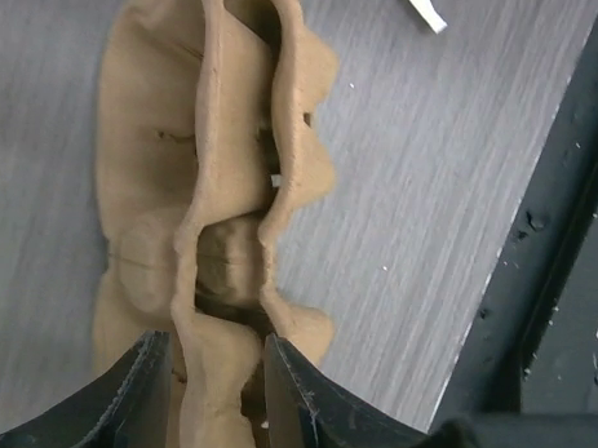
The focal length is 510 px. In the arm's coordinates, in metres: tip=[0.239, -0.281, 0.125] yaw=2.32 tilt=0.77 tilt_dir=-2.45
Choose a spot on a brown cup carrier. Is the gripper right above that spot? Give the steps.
Brown cup carrier: at (216, 75)
Spot straight below the gripper: (212, 327)
Offset right in the image ≈ 0.001 m
Offset up in the image ≈ 0.080 m
Image right, in the arm's axes = (cos(yaw), sin(yaw)) = (cos(2.32), sin(2.32)) = (-0.681, 0.732)
Image up, in the arm's axes = (-sin(yaw), cos(yaw)) = (-0.732, -0.681)
Move = offset right × image right + offset up × image up = 0.001 × (-0.681, 0.732) + 0.080 × (-0.732, -0.681) = (-0.059, -0.054) m
Target = tip + move = (0.239, -0.281) + (-0.059, -0.054) = (0.180, -0.335) m
Length of the move = √((-0.059)² + (-0.054)²) = 0.080 m
Lined up (within 0.02 m)? 0.080 ≥ 0.02, so no
